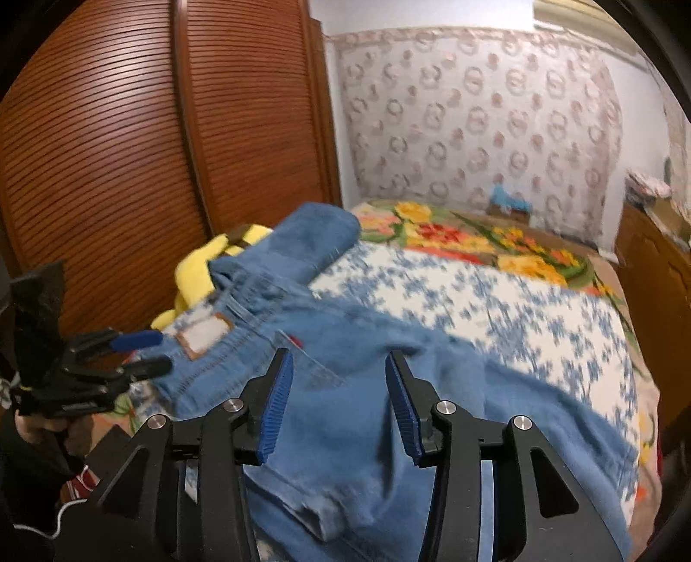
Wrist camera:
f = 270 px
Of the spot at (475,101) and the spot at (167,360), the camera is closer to the spot at (167,360).
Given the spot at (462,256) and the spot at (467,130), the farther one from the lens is the spot at (467,130).
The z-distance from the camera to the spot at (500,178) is 5.2 ft.
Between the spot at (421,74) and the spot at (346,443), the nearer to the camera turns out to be the spot at (346,443).
